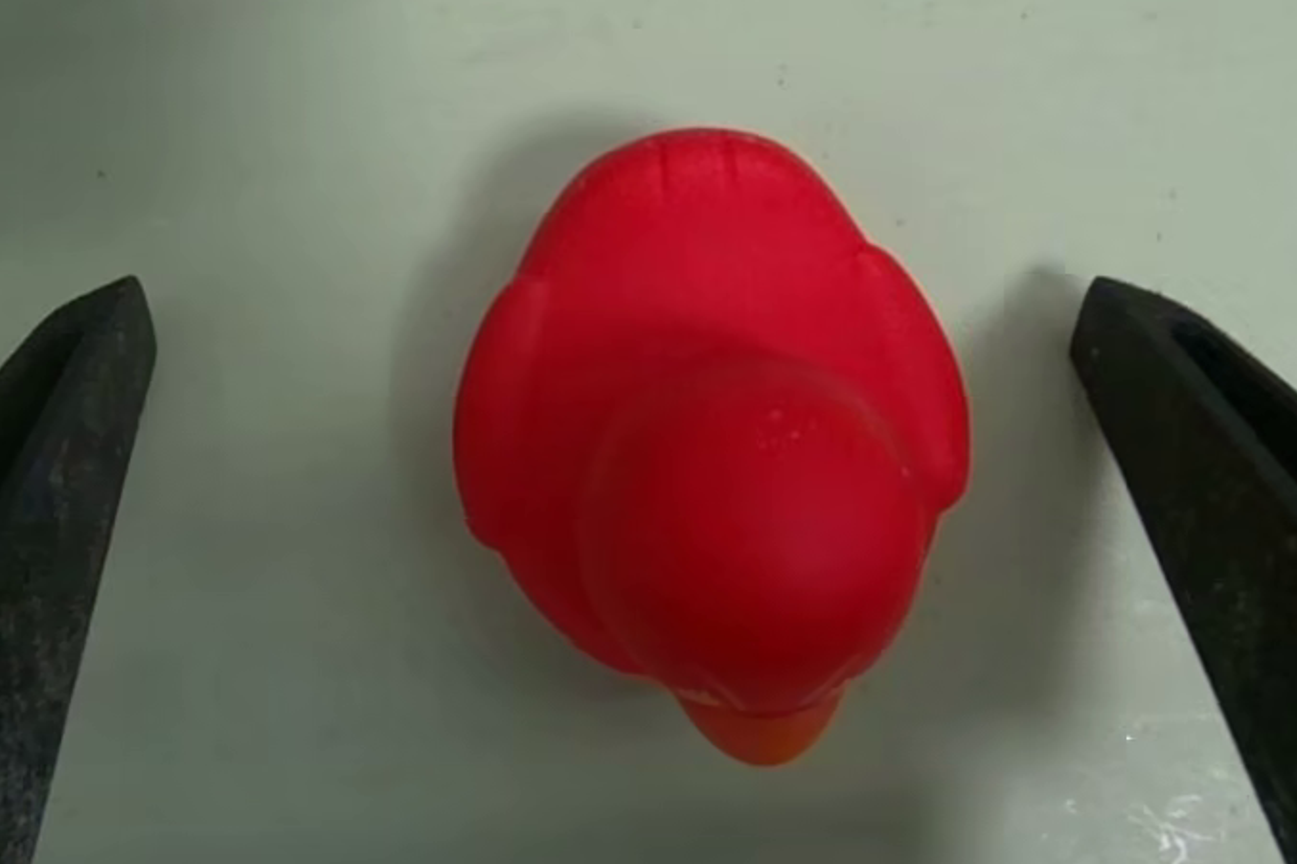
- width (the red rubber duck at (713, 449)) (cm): 4.1
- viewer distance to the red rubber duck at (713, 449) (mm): 89
